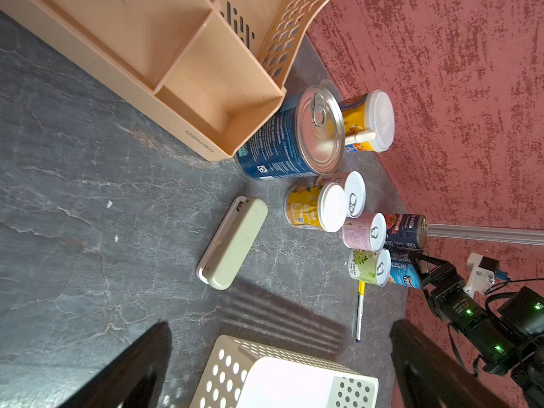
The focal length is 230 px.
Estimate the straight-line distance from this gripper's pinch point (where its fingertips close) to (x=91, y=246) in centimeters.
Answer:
18.9

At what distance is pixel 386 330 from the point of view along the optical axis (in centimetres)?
64.7

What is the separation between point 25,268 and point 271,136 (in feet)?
0.718

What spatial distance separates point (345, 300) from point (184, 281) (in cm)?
36.6

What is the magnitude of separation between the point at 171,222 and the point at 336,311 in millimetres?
375

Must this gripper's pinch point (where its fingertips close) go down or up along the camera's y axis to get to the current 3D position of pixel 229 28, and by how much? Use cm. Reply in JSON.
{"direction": "up", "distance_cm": 17.8}

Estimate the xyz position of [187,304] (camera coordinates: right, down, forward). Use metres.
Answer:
(-0.092, 0.104, 0.257)

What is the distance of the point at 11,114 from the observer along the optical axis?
0.557 feet

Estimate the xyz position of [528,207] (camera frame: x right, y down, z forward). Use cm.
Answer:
(69.0, 0.9, 58.5)

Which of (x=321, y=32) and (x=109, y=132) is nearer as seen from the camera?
(x=109, y=132)

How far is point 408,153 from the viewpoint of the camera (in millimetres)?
587

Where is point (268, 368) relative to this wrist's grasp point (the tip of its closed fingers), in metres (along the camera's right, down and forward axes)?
(-0.009, 0.176, 0.242)

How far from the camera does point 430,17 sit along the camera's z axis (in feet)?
1.084

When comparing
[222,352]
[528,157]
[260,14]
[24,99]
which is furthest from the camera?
[528,157]

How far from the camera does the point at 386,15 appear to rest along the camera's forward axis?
0.349 m

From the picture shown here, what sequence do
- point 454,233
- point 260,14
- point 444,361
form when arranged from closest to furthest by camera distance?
point 444,361 < point 260,14 < point 454,233

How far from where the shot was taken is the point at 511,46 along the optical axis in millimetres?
319

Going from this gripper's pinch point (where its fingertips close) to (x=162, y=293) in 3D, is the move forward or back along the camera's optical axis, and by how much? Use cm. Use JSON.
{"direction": "forward", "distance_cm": 14.4}

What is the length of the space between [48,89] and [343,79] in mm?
466

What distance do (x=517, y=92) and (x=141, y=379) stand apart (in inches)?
23.14

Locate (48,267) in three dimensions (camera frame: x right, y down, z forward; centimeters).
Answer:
(-17.2, 4.5, 18.3)

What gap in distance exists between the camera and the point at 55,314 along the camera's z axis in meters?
0.186

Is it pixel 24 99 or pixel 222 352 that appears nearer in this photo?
pixel 24 99

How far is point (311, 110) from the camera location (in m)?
0.231

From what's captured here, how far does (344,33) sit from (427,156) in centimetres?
36.0

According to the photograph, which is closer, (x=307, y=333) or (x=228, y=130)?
(x=228, y=130)

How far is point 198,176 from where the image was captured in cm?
26.3
